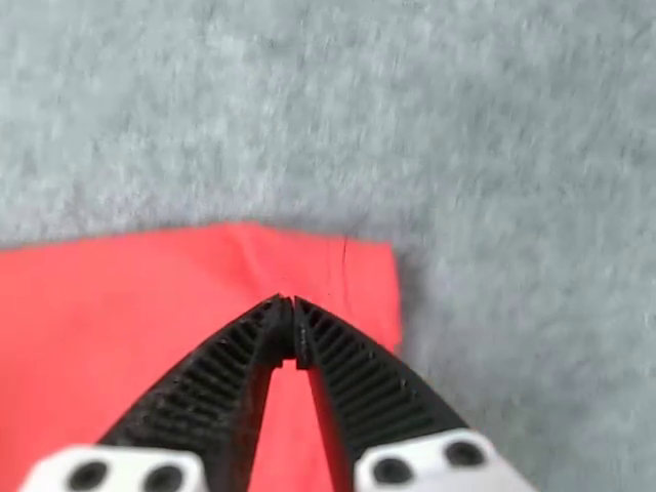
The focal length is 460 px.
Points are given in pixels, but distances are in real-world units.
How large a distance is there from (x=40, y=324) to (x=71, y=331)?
0.053 feet

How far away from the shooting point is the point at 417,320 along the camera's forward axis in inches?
8.69

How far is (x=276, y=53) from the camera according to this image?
0.21 meters

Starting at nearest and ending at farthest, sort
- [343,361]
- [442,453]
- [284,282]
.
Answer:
[442,453] < [343,361] < [284,282]

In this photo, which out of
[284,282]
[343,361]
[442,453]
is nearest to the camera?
[442,453]

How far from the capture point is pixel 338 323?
0.12 m

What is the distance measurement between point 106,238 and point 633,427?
0.27 m

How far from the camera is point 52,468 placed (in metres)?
0.07

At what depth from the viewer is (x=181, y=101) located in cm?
21.0

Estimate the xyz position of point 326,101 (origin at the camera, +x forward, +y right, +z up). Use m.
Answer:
(0.209, 0.002, 0.062)

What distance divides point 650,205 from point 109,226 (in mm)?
248

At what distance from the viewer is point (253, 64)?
207 millimetres

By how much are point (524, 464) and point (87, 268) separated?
0.23m

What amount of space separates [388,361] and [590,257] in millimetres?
157

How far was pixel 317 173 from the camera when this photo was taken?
213 mm

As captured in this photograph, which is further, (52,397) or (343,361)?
(52,397)

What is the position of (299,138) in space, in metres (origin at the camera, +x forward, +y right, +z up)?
(0.211, -0.010, 0.046)

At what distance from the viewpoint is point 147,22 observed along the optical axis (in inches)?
8.09

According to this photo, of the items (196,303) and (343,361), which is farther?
(196,303)

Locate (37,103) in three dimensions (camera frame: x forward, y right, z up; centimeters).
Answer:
(21.0, -12.8, 6.2)

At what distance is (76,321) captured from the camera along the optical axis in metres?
0.21

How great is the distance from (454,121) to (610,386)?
0.15 metres
